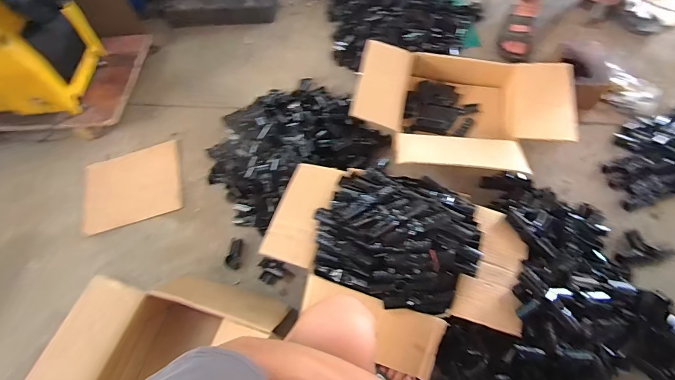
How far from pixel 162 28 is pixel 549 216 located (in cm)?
143.7

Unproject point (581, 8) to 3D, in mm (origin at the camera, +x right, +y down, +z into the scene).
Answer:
(886, -659, 1235)

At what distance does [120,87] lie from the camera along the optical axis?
3.871 feet

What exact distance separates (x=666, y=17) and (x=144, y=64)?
6.199 ft

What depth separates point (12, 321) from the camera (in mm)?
938

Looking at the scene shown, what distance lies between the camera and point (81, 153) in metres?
1.15

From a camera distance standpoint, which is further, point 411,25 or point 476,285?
point 411,25

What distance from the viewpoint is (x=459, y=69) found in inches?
41.36

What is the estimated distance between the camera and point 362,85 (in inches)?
36.52

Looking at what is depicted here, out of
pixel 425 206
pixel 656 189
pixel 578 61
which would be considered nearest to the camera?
pixel 425 206

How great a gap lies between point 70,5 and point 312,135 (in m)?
0.85

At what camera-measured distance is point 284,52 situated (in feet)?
4.16

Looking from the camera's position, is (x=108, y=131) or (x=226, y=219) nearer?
(x=226, y=219)

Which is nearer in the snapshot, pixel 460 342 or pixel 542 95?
pixel 460 342

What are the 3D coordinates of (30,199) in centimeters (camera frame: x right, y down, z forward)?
(-97.0, 3.0, 107.6)

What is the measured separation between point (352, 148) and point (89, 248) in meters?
0.80

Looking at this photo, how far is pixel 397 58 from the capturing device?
3.139 ft

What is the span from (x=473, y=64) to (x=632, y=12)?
69.5cm

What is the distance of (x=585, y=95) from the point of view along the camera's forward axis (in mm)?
1032

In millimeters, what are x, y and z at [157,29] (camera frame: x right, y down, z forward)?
(-678, -605, 1280)

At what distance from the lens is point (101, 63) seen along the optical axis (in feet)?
4.00

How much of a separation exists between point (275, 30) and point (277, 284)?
104.2 cm

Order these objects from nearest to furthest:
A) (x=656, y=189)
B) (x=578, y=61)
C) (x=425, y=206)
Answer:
(x=425, y=206)
(x=656, y=189)
(x=578, y=61)
